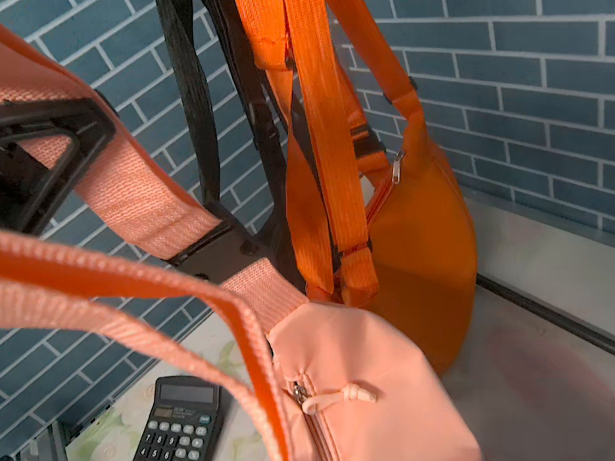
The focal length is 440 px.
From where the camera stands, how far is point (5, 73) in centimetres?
14.9

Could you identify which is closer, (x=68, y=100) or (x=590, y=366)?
(x=68, y=100)

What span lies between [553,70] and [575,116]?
59 millimetres

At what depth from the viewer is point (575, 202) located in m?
0.615

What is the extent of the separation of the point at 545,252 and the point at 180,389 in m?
0.521

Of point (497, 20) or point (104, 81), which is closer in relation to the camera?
point (497, 20)

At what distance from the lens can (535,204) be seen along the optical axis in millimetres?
669

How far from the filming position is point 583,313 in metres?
0.525

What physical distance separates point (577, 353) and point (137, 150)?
0.500 meters

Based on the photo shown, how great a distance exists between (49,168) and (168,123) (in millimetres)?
538

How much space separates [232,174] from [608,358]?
0.559 metres

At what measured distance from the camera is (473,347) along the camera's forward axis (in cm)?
54.2

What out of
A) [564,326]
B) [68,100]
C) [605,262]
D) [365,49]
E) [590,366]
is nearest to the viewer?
[68,100]

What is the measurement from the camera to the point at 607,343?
484mm

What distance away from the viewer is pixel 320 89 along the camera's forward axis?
11.99 inches

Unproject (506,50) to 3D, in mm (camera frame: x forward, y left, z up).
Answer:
(548, -236, 201)

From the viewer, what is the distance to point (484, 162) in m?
0.693

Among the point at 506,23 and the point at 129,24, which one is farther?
the point at 129,24

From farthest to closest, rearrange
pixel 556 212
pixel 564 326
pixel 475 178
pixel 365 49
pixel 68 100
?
pixel 475 178 → pixel 556 212 → pixel 564 326 → pixel 365 49 → pixel 68 100

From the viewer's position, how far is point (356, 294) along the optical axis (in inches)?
14.60

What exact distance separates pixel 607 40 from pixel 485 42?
0.134 meters

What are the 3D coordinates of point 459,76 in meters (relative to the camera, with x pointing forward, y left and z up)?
(0.625, -0.207, 0.197)

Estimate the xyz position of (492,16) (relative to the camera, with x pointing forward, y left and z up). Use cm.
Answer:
(53.5, -21.4, 23.3)
